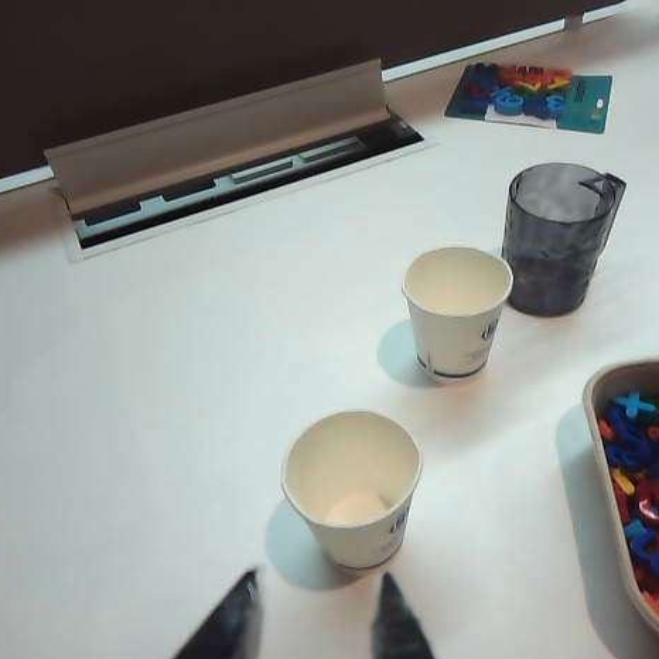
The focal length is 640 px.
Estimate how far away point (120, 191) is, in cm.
67.6
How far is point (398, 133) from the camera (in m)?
0.726
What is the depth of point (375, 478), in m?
0.403
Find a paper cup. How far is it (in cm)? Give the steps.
Position in the image: (354, 465)
Edges: (316, 422), (401, 542)
Apparent size = √((401 − 316)² + (542 − 422)²) = 147 px
Real size ≈ 8.5 cm
Distance from the camera = focal length × real size / apparent size = 640 × 8.5 / 147 = 37.0 cm
